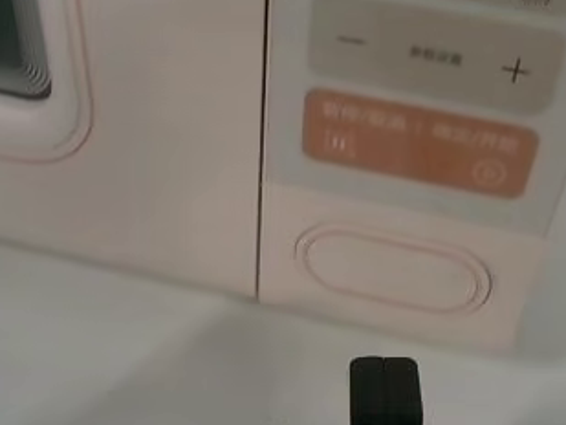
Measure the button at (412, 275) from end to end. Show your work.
Actual span ≈ 5.6 cm
Edges: (298, 248), (485, 293)
Span in pixels = sqrt((485 - 298)^2 + (293 - 248)^2) = 192 px
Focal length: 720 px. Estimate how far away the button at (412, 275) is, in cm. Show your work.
Distance from the camera = focal length * actual span / span in pixels = 720 * 5.6 / 192 = 21.0 cm
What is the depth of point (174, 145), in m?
0.201
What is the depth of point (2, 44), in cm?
20.1
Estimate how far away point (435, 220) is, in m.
0.197
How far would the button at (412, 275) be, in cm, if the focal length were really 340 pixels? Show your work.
Distance from the camera = focal length * actual span / span in pixels = 340 * 5.6 / 192 = 9.9 cm
